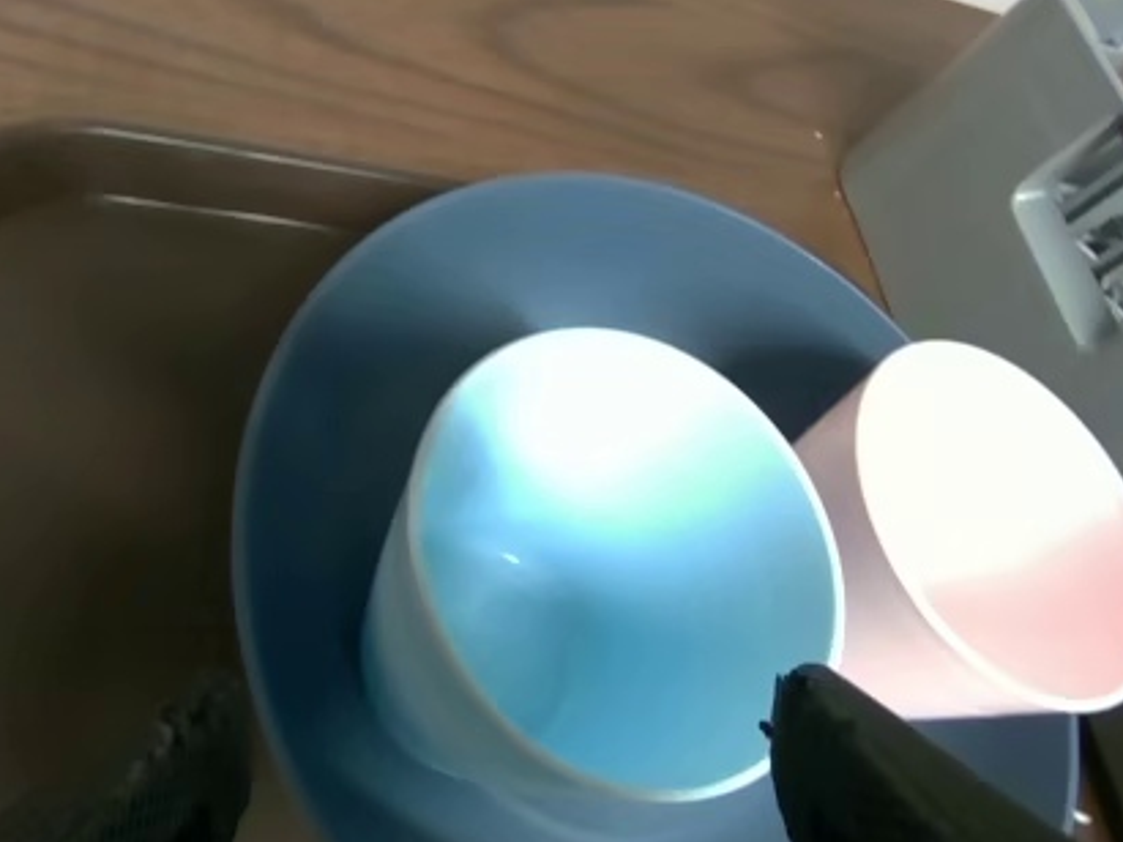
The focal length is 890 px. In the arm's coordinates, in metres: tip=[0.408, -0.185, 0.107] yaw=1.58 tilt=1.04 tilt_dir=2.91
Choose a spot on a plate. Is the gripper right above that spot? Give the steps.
Plate: at (547, 250)
Spot straight below the gripper: (337, 793)
Error right in the picture ≈ 0.041 m
Error up in the picture ≈ 0.135 m
Picture right, in the arm's axes = (cos(yaw), sin(yaw)) = (cos(1.58), sin(1.58)) = (-0.009, 1.000)
Picture up, in the arm's axes = (-sin(yaw), cos(yaw)) = (-1.000, -0.009)
Move = error right × picture right + error up × picture up = 0.041 × (-0.009, 1.000) + 0.135 × (-1.000, -0.009) = (-0.135, 0.040) m
New position = tip + move = (0.408, -0.185) + (-0.135, 0.040) = (0.273, -0.145) m
Distance to move = √((-0.135)² + 0.040²) = 0.141 m
Lined up (within 0.02 m)? 0.141 ≥ 0.02, so no
